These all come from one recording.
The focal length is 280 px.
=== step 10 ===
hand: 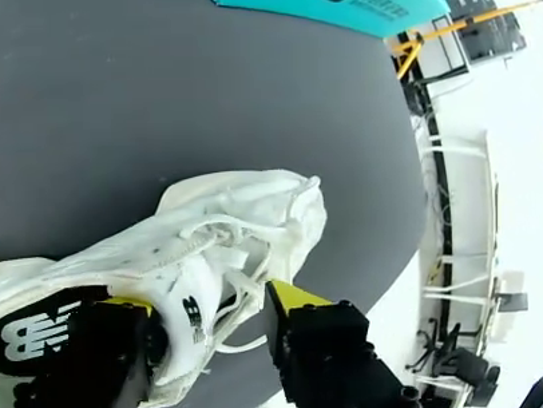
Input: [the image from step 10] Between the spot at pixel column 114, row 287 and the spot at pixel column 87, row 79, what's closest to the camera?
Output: The spot at pixel column 114, row 287.
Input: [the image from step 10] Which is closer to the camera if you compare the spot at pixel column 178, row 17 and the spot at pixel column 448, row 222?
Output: The spot at pixel column 178, row 17.
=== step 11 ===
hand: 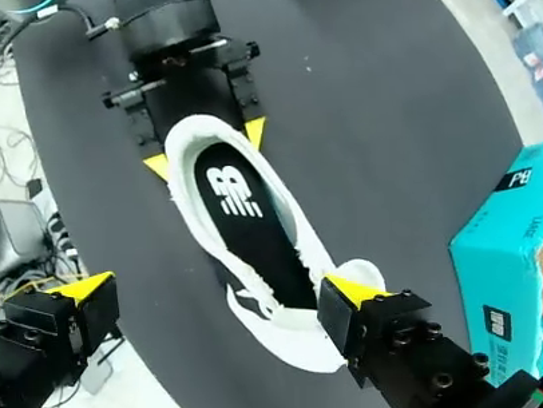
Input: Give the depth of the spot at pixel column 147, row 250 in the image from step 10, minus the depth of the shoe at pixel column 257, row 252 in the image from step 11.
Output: -146 mm.
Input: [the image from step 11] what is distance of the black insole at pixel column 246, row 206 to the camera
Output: 257 mm.
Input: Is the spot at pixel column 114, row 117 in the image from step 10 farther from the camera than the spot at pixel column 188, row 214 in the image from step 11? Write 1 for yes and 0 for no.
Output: 0
